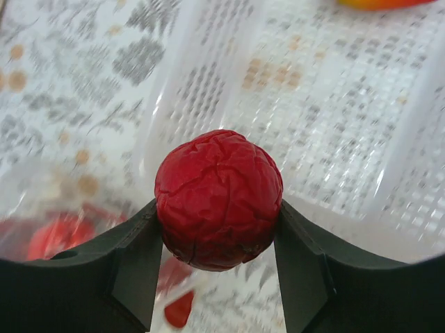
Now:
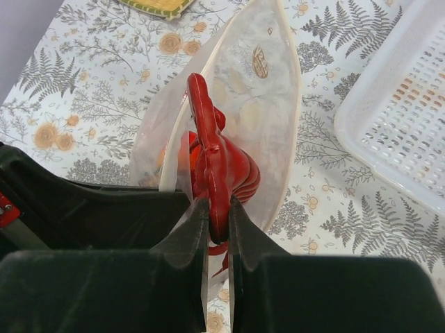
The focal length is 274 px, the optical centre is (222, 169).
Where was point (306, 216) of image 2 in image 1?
hidden
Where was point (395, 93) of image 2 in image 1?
[243, 82]
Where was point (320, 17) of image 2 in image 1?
[145, 3]
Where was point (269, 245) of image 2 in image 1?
on the gripper
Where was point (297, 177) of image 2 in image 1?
hidden
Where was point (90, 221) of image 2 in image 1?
moved
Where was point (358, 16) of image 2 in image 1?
out of view
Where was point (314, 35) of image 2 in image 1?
[141, 29]
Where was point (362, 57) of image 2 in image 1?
[200, 44]
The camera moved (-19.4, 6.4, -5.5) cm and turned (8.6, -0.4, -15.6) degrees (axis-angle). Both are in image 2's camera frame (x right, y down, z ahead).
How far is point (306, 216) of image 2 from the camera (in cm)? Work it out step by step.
In image 1: hidden, so can't triangulate
Estimated depth ≈ 37.1 cm
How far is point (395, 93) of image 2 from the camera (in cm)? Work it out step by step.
In image 1: (243, 82)
Lens distortion: small
Without the rotation = (243, 82) rotated by (-8.6, 0.4, 15.6) degrees = (261, 134)
Shift in x = 261 - 395 = -134 px
Pixels from centre = 261 - 222 = 39 px
Depth = (focal length × move right - pixels from centre × move ahead) / shift = (274 × (-19.4) - 39 × (-5.5)) / (-134) = (-5315.6 - (-214.5)) / (-134) = -5101.1 / (-134) = 38.1 cm
